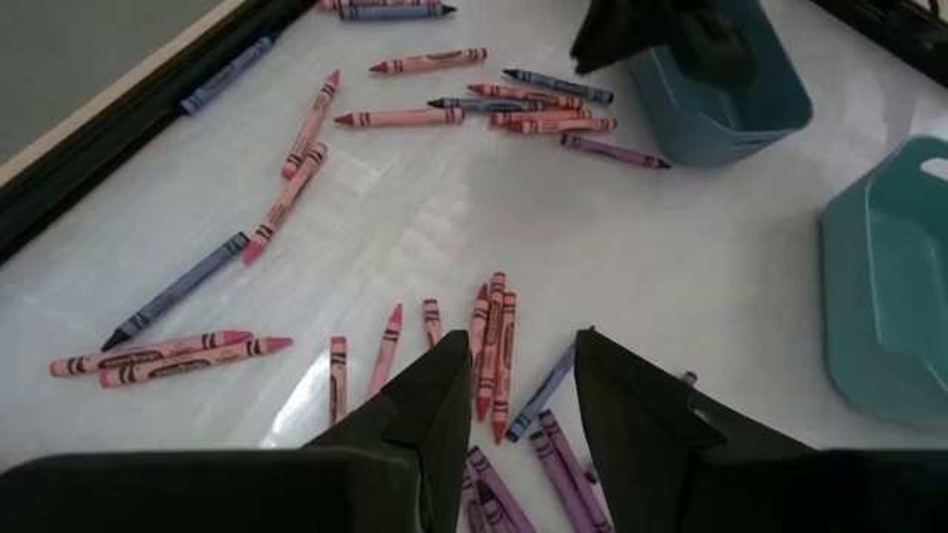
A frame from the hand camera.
Straight-line distance from the fingertips of the gripper to the pink-red crayon at x=196, y=361: greater than 6 inches? (yes/no)

Yes

When the pink crayon at x=307, y=133 is moved to the dark blue-grey wax crayon at x=228, y=250, is the motion up or down in the image?

Down

Should the gripper move right or left so that it ends up farther from the dark blue-grey wax crayon at x=228, y=250?

Right

How should the gripper move laterally to line up with the pink crayon at x=307, y=133: to the right or to the left?

Left

